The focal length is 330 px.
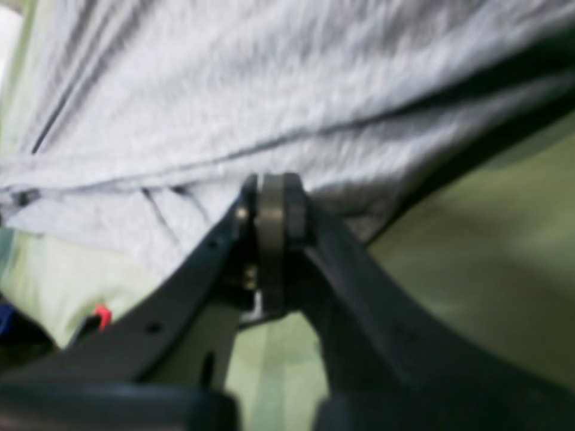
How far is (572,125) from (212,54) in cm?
18.7

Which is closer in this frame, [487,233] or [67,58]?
[487,233]

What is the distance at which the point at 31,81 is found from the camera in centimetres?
45.9

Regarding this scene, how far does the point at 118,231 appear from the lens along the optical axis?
248 mm

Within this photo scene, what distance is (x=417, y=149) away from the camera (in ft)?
0.401

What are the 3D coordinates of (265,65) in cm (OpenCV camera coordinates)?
(-1.2, -8.1, 17.8)

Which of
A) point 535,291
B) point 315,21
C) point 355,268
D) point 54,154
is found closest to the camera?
point 355,268

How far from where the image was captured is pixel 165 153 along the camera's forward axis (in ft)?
0.734

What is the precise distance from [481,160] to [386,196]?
33 mm

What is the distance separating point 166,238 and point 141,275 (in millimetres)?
37

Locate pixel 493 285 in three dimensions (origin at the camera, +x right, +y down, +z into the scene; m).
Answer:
(0.065, 0.022, 0.106)

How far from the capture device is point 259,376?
0.509 feet

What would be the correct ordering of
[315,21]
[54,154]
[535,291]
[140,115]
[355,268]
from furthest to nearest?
[54,154]
[140,115]
[315,21]
[535,291]
[355,268]

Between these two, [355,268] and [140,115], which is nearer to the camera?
[355,268]

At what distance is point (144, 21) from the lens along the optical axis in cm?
27.3

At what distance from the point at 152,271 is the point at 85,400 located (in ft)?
0.616

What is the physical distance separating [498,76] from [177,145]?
179 millimetres

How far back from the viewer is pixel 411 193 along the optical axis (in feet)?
0.409

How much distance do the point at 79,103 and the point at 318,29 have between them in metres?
0.295

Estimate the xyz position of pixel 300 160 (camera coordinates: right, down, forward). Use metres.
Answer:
(0.006, -0.026, 0.155)

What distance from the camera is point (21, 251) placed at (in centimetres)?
38.3

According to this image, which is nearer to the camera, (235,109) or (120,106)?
(235,109)

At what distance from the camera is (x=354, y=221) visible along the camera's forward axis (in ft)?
0.446
